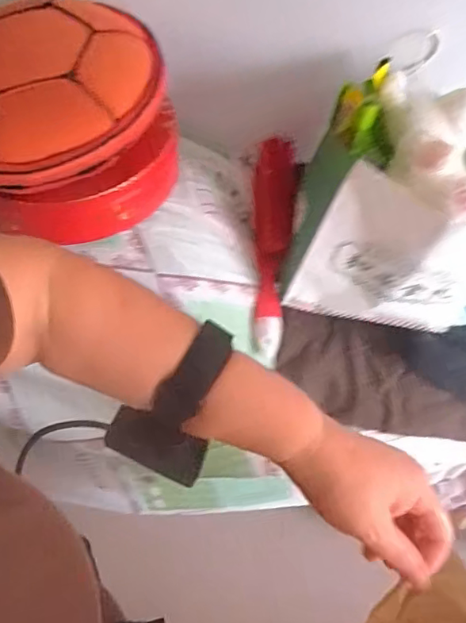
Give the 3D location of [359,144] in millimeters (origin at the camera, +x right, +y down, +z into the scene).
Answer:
(135, -181, 578)

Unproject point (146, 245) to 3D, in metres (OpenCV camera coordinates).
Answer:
(-0.110, -0.083, 0.652)

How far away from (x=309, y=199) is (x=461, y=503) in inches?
23.78

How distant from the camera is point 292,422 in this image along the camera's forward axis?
326mm

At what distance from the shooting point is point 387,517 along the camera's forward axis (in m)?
0.336

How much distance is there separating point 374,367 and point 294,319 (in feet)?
0.435

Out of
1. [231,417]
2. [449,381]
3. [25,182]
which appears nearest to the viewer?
[231,417]

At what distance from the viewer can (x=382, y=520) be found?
1.097 feet

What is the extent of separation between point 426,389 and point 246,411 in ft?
1.714

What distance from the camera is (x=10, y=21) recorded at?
60.5cm

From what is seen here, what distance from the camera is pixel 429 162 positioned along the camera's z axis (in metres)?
0.544

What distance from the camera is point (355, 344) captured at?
0.778m

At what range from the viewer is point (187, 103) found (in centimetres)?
85.6

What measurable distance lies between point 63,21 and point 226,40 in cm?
24.1

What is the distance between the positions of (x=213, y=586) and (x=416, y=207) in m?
1.109

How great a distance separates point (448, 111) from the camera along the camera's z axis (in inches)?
24.34

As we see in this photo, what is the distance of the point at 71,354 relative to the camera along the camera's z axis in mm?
318

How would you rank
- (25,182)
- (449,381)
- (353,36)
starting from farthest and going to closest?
(449,381) → (353,36) → (25,182)

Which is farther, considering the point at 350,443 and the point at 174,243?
the point at 174,243

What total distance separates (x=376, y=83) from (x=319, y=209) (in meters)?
0.161

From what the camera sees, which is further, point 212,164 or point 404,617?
point 212,164

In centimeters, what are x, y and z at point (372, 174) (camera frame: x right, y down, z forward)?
(14.4, -14.5, 56.7)
